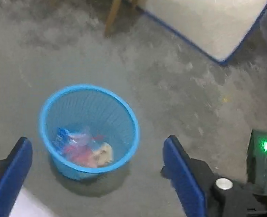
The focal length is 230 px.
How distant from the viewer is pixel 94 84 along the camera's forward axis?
915 mm

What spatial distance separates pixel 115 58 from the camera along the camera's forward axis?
1047mm

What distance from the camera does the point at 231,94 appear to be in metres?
1.212

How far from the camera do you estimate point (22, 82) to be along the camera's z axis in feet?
2.607

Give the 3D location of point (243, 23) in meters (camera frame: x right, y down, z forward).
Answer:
(0.650, -0.458, 1.116)

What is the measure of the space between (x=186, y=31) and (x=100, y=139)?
934mm

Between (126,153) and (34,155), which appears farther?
(34,155)

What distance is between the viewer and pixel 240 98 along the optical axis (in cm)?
122.3

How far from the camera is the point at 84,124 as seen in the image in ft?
2.404

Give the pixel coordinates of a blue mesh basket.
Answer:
[46, 118]

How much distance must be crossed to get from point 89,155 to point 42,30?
688 millimetres

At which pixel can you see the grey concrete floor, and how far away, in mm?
(171, 85), 1075 mm

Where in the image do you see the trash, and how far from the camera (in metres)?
(85,147), 0.696 metres

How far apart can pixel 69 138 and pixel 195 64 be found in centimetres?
85.2

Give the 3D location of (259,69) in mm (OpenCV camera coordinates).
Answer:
(994, -267, 1537)

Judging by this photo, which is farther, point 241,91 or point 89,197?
point 241,91

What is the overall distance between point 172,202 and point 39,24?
101.0 cm

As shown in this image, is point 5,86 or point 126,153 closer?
point 126,153

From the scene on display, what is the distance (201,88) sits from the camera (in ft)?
3.749

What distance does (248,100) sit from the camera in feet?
4.078
